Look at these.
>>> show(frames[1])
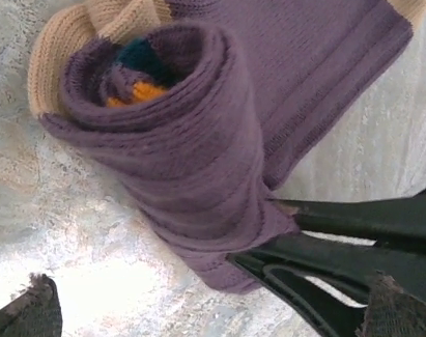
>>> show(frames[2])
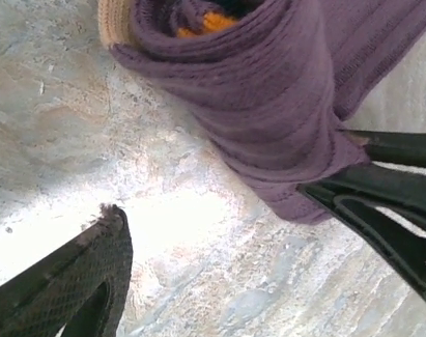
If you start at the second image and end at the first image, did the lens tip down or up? up
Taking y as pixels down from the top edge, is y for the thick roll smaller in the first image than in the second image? no
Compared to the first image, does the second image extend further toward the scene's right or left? left
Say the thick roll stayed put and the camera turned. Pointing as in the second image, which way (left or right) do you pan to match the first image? right
